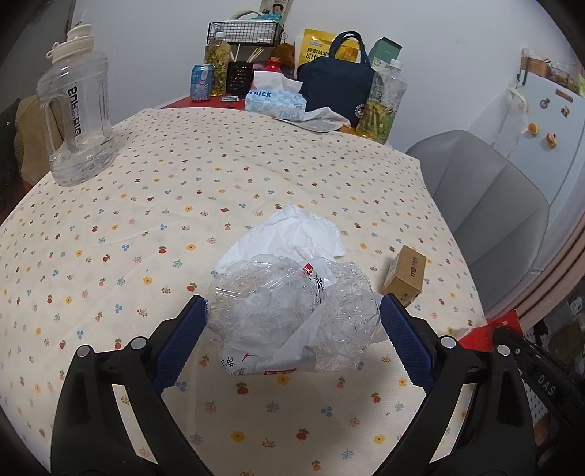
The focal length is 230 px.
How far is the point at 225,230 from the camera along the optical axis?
0.197 meters

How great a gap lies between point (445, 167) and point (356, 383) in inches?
24.45

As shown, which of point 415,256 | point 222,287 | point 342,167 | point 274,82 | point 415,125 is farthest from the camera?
point 415,125

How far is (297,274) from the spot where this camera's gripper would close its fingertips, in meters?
0.017

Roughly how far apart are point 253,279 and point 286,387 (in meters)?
0.071

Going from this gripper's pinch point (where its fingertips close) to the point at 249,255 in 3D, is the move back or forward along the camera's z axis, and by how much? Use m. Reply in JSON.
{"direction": "forward", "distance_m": 0.043}

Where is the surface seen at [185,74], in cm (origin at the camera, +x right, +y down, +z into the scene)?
(-46.7, -70.1, 71.9)

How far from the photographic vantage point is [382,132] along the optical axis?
495mm

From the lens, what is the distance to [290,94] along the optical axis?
45.1 cm

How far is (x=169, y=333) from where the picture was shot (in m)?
0.073

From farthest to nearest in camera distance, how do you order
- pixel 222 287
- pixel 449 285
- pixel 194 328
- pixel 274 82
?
1. pixel 274 82
2. pixel 449 285
3. pixel 222 287
4. pixel 194 328

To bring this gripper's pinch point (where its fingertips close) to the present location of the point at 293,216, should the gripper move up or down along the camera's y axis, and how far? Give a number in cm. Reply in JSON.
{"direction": "up", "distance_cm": 5.0}

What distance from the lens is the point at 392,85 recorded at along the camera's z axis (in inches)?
16.08

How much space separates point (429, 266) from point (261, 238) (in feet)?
0.617

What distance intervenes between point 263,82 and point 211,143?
24.5cm

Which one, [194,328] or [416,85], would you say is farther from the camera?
[416,85]

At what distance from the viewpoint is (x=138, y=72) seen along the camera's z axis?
683mm

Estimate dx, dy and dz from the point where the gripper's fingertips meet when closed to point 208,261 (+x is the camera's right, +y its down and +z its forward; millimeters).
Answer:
(-66, -13, 41)

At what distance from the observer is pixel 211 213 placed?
0.210 meters

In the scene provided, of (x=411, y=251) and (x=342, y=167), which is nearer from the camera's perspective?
(x=411, y=251)

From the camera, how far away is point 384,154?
45.0 cm

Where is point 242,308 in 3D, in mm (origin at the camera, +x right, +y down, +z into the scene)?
(-25, 38, 108)

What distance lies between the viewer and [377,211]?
275mm

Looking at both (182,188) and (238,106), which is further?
(238,106)

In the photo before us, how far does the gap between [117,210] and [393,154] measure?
20.74 inches

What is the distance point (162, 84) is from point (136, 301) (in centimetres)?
107.9

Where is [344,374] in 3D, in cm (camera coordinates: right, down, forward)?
(3.5, 9.4, 12.7)
